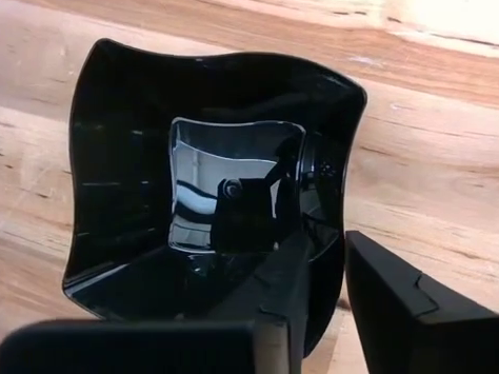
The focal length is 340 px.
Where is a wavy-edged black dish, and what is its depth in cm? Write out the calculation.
Position in the image: (211, 136)
Edges: (73, 174), (342, 210)
Span in the image = sqrt((342 - 73)^2 + (210 - 174)^2) = 271 px
Physical span: about 10.5 cm
Depth = focal length * physical span / span in the image = 340 * 10.5 / 271 = 13.2 cm
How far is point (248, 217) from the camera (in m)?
0.130
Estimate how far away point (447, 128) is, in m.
0.126
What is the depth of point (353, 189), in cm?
13.1
